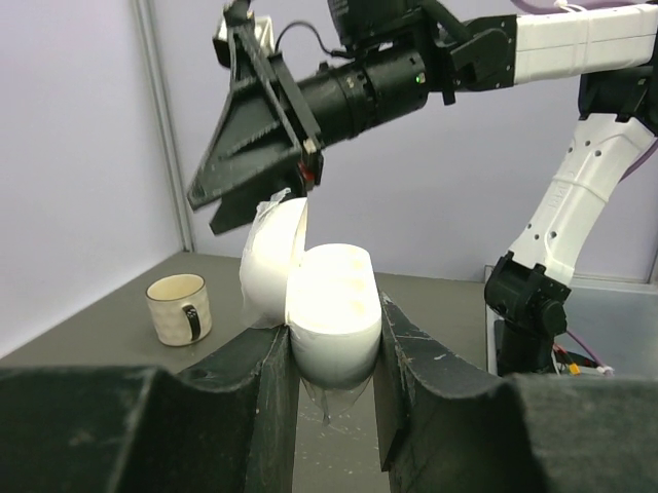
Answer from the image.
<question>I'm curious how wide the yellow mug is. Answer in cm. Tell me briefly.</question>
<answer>8.6 cm wide.</answer>
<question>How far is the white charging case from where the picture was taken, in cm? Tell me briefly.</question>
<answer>Estimated at 10.5 cm.</answer>
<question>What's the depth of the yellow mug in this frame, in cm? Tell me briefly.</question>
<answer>59.0 cm from the camera.</answer>
